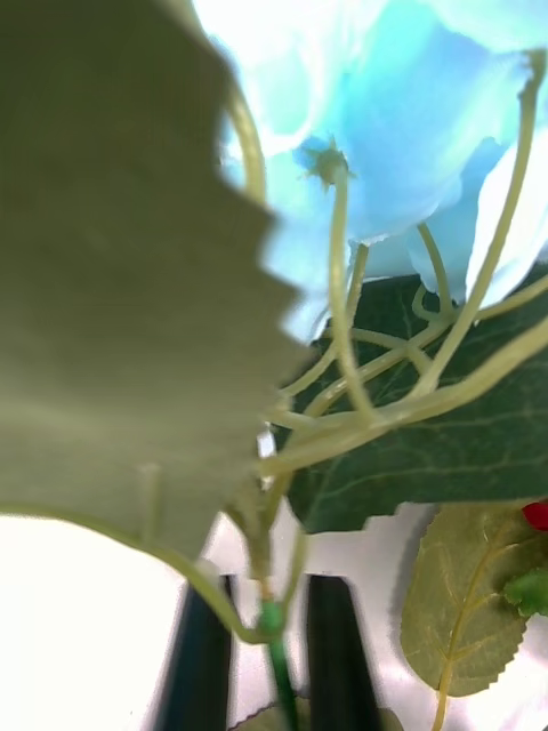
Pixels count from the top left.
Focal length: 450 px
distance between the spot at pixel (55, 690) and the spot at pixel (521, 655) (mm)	137
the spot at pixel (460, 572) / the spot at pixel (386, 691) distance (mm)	43
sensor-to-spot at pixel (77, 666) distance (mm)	127
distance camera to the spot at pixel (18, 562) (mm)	127
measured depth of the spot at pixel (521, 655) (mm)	133
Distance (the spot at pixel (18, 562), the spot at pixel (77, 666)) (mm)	34
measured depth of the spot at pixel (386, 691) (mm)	131
